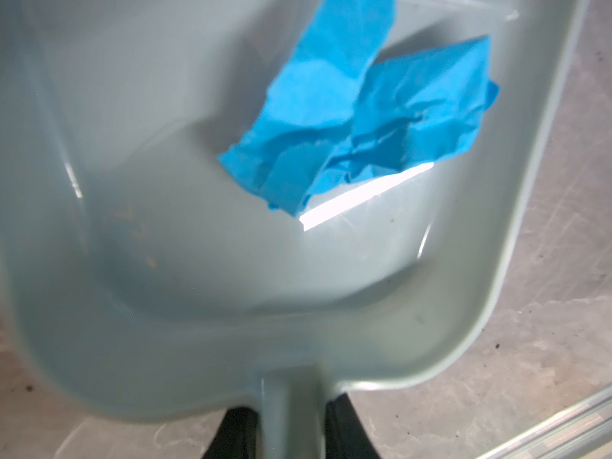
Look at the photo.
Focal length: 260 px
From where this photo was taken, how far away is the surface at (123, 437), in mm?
95 millimetres.
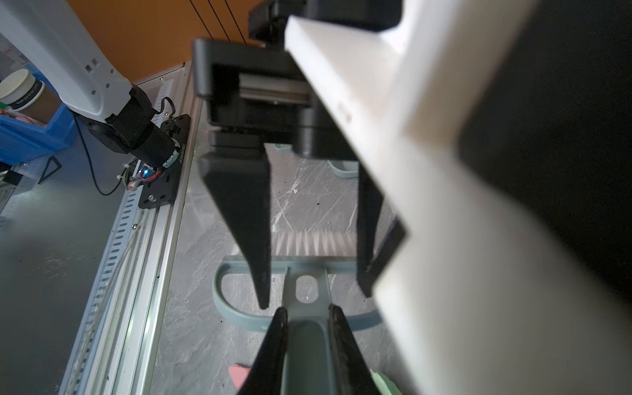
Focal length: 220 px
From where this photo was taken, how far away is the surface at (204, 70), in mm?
66 millimetres.
